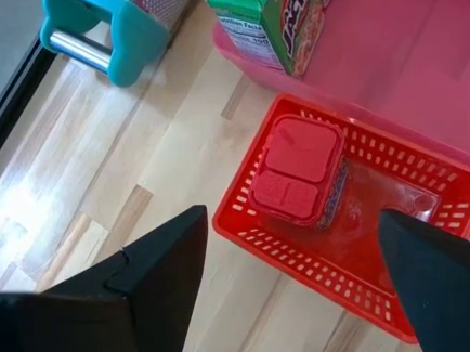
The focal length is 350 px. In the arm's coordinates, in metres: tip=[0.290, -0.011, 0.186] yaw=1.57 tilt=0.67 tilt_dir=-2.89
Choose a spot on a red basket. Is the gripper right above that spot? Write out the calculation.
Red basket: pixel (270, 252)
Going straight down, the gripper lands at: (320, 249)
Error right in the image ≈ -0.033 m
Error up in the image ≈ -0.004 m
Image right, in the arm's axes = (cos(yaw), sin(yaw)) = (cos(1.57), sin(1.57)) = (0.001, 1.000)
Image up, in the arm's axes = (-sin(yaw), cos(yaw)) = (-1.000, 0.001)
Move = error right × image right + error up × image up = -0.033 × (0.001, 1.000) + (-0.004) × (-1.000, 0.001) = (0.004, -0.033) m
Target = tip + move = (0.290, -0.011) + (0.004, -0.033) = (0.294, -0.044) m
Distance to move = √(0.004² + (-0.033)²) = 0.033 m
Lined up (within 0.02 m)? 0.033 ≥ 0.02, so no
